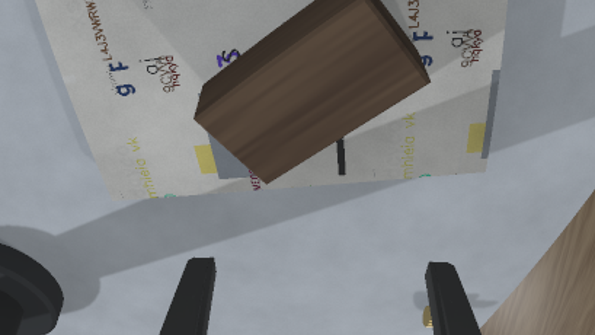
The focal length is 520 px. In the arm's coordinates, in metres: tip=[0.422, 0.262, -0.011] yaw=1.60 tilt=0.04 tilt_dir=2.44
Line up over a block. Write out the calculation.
Block: at (312, 80)
Where the gripper would land: (313, 98)
Error right in the image ~ -0.001 m
Error up in the image ~ 0.007 m
Image right, in the arm's axes = (cos(yaw), sin(yaw)) = (cos(1.60), sin(1.60)) = (-0.029, 1.000)
Image up, in the arm's axes = (-sin(yaw), cos(yaw)) = (-1.000, -0.029)
Move = error right * image right + error up * image up = -0.001 * (-0.029, 1.000) + 0.007 * (-1.000, -0.029) = (-0.007, -0.001) m
New position = tip + move = (0.422, 0.262) + (-0.007, -0.001) = (0.415, 0.261) m
Length of the move = sqrt((-0.007)**2 + (-0.001)**2) = 0.007 m
Lined up to begin with (within 0.02 m)? 0.007 < 0.02, so yes
